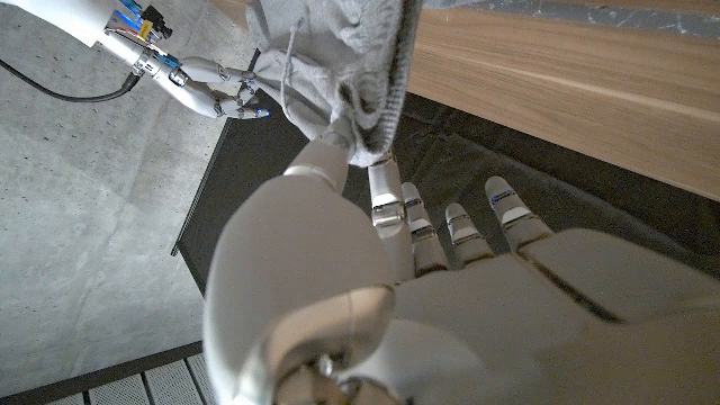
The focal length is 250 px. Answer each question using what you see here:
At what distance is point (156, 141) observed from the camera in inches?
36.57

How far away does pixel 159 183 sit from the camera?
3.307ft

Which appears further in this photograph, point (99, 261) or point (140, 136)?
point (99, 261)

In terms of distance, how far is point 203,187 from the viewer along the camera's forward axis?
3.372ft

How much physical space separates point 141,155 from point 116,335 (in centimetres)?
88.3

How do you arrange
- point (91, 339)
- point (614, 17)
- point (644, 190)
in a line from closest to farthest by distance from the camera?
point (614, 17), point (644, 190), point (91, 339)

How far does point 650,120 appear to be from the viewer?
0.276m

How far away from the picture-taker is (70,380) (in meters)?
1.153

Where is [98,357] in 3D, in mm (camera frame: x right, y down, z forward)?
(-1260, 633, 1203)

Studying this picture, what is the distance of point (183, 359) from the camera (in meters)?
1.492

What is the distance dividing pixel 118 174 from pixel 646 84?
132.9cm

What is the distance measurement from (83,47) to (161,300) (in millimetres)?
1057

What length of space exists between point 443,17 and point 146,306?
64.46 inches

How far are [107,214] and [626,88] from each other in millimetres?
1412

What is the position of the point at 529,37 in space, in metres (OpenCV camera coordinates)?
(0.182, -0.175, 0.269)

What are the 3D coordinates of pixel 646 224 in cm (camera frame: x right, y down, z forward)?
(41.3, 1.4, 36.1)

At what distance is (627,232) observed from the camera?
0.369 m

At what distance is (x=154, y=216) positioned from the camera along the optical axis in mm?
1063

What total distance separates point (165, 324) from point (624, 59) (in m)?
1.888

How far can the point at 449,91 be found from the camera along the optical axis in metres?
0.475

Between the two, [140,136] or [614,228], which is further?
[140,136]

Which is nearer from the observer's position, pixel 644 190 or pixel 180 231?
pixel 644 190

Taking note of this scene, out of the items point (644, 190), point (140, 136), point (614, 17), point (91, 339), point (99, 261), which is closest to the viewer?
point (614, 17)
